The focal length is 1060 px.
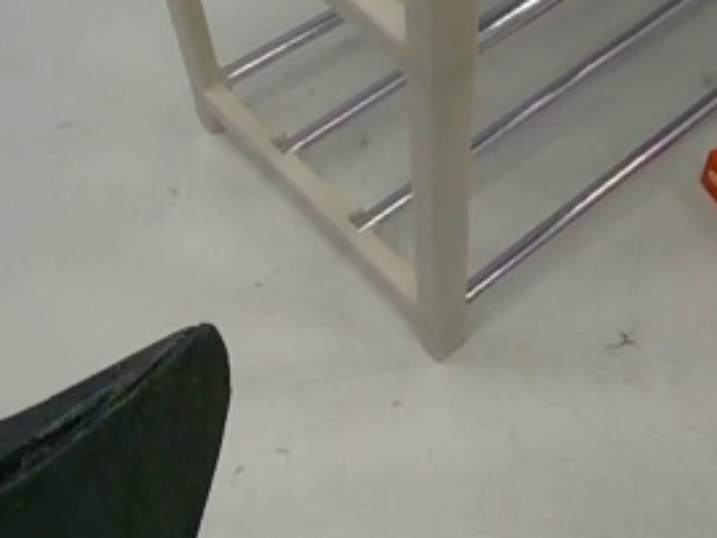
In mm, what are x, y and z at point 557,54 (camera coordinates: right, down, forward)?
(109, -117, 564)

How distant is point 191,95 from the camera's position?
564mm

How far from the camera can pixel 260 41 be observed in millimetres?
583

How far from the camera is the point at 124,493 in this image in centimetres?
11.7

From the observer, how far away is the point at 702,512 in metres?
0.43

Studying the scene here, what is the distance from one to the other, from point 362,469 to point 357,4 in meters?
0.21

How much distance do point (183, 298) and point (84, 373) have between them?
0.05 meters

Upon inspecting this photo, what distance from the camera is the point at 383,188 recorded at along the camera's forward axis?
0.53 m

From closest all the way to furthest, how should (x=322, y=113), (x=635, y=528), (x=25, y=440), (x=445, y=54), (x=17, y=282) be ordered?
(x=25, y=440)
(x=445, y=54)
(x=635, y=528)
(x=17, y=282)
(x=322, y=113)

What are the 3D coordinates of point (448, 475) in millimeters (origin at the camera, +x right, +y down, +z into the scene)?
(39, 86, 445)

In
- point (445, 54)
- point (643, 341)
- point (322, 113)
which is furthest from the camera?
point (322, 113)

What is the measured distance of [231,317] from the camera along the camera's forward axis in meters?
0.49

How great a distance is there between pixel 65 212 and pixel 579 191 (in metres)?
0.25

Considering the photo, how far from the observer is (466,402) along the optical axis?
0.46 meters

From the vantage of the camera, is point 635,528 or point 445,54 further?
point 635,528

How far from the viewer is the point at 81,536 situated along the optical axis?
0.353ft

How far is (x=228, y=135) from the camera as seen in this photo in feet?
1.80

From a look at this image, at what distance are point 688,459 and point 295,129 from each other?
0.25m

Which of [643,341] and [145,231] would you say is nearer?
[643,341]

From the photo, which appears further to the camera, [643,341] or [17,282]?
[17,282]

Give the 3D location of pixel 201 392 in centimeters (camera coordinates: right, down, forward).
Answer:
(-2.0, 1.6, 14.4)

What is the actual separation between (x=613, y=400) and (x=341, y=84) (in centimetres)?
22.4
